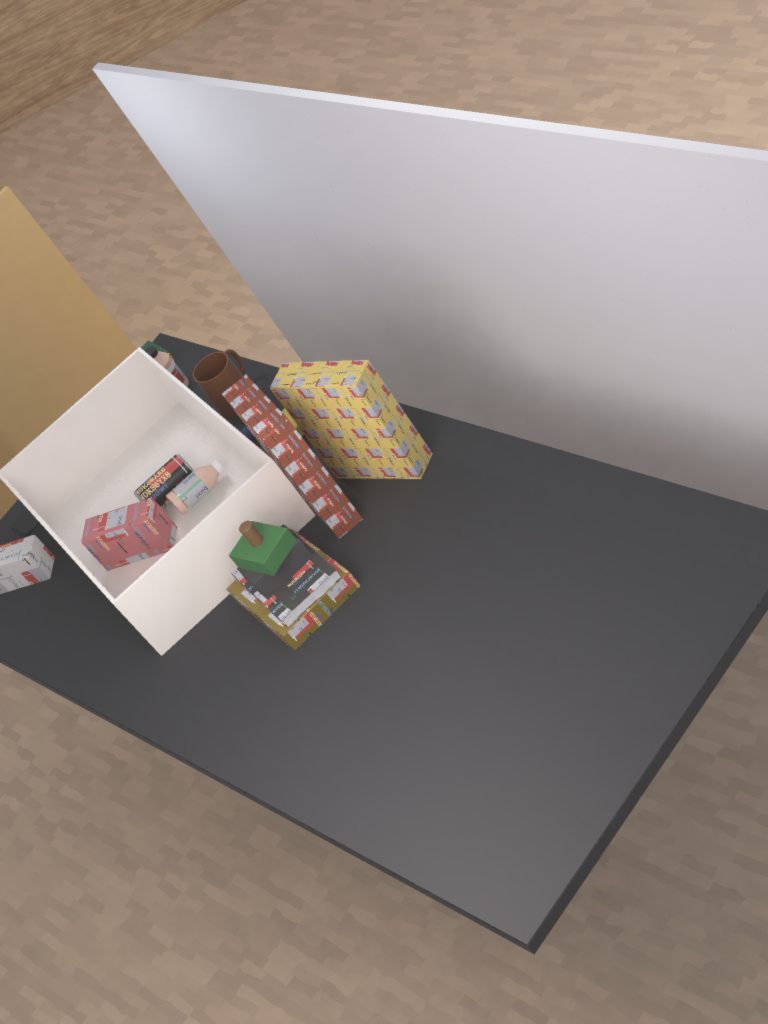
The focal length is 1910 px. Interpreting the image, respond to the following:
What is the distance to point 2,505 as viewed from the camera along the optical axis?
5.028 metres

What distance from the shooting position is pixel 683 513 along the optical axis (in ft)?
10.679

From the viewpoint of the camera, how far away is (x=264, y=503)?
3618 millimetres

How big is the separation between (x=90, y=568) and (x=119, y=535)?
15.4 cm

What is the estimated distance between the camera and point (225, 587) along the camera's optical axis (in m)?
3.655

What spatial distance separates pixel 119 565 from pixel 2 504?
1.260 metres

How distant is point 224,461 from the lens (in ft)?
12.895

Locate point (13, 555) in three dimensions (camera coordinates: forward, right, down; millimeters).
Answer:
(3935, -763, 90)

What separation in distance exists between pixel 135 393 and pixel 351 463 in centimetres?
63.6

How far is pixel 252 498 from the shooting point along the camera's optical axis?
3598 mm

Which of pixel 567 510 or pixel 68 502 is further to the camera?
pixel 68 502

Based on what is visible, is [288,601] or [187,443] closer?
[288,601]

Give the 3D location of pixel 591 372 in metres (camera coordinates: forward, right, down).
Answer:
(3.762, 0.409, -0.275)

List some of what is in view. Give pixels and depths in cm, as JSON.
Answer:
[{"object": "bottle", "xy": [195, 487], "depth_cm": 385.1}, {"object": "box", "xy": [129, 534], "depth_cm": 379.3}]

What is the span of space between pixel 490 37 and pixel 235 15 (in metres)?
1.270

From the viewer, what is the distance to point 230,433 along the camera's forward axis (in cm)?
377.2

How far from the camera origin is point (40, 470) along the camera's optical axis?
4.028 m

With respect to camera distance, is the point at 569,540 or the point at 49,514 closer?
the point at 569,540
